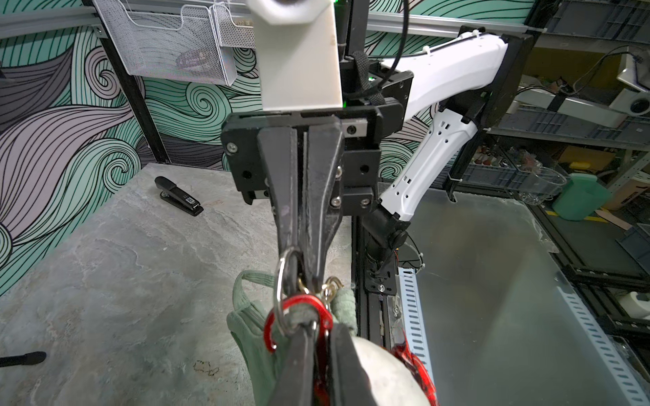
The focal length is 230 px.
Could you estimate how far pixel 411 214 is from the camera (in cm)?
45.3

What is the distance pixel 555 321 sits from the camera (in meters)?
0.483

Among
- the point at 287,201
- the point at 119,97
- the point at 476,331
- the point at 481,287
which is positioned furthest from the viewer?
the point at 119,97

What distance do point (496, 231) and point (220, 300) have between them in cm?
74.7

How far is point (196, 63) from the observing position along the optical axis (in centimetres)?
55.6

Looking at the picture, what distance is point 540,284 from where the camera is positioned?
1.784 feet

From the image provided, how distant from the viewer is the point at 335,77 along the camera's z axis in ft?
0.402

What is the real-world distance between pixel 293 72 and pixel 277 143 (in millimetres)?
37

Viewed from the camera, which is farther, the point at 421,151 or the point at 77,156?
the point at 77,156

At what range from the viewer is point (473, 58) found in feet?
0.979

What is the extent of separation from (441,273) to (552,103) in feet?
1.497

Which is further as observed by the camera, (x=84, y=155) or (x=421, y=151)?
(x=84, y=155)

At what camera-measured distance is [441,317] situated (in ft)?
1.552

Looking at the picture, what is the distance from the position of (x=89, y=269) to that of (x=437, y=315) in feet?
2.499

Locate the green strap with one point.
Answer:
(346, 304)

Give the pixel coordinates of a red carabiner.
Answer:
(272, 324)

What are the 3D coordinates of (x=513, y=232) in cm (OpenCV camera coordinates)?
(55.5, 6.9, 65.6)

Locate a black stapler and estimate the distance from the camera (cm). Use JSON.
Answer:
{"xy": [179, 197], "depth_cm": 62.1}

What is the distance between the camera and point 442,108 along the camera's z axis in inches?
15.64

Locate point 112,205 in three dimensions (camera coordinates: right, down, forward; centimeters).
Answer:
(-58.8, -0.4, 64.0)
